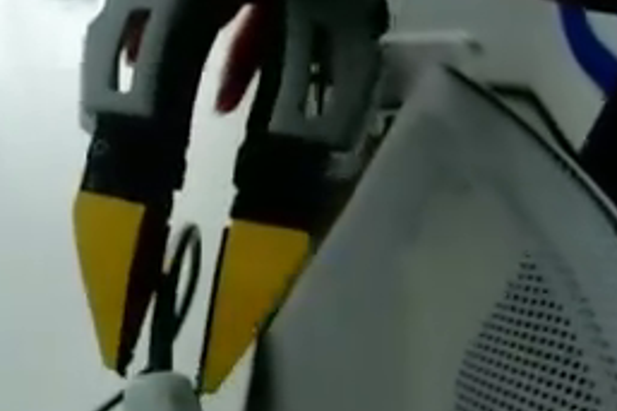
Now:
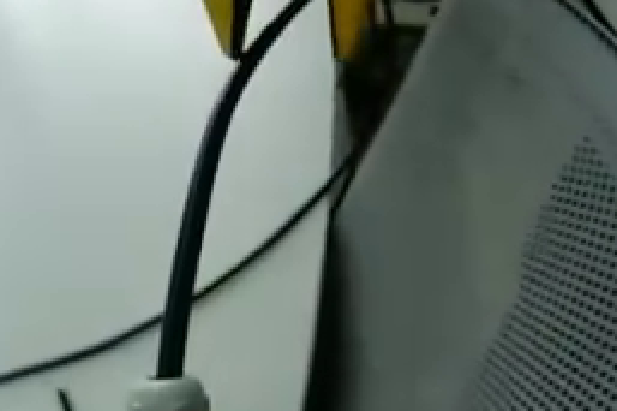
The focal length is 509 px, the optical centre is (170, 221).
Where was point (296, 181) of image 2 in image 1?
hidden
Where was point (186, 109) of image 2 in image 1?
hidden
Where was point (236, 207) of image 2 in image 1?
hidden
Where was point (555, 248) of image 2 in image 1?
[497, 388]
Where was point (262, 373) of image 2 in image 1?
out of view
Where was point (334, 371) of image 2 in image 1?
out of view
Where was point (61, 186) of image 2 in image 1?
out of view
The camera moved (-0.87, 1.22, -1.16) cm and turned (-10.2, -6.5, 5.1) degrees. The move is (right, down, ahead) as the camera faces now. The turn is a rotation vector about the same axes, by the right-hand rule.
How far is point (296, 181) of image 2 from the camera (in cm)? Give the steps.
Match in image 1: hidden, so can't triangulate
Estimated depth: about 41.7 cm
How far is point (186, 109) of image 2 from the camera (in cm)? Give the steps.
Match in image 1: hidden, so can't triangulate
Estimated depth: about 52.3 cm
